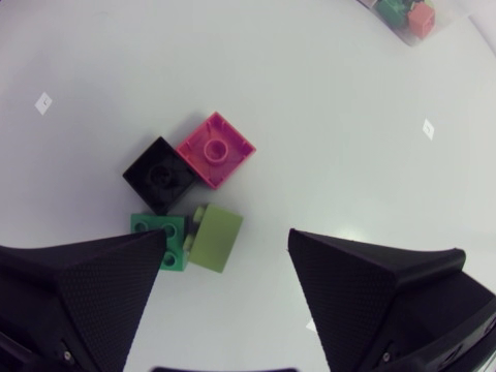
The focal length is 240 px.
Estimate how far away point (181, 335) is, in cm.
13.4
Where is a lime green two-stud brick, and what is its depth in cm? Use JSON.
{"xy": [213, 241], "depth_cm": 11.2}
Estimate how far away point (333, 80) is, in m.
0.159
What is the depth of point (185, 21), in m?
0.160
